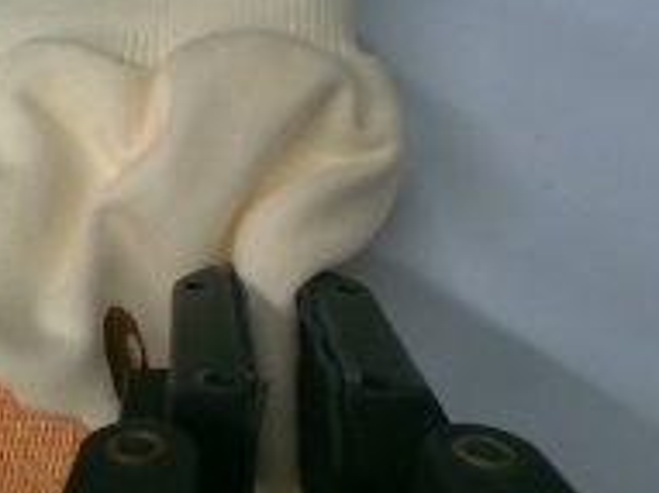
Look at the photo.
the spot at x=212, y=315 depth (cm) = 9.2
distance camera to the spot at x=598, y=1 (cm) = 14.6
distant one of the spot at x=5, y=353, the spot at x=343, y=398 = spot at x=5, y=353
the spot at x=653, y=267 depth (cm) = 12.9
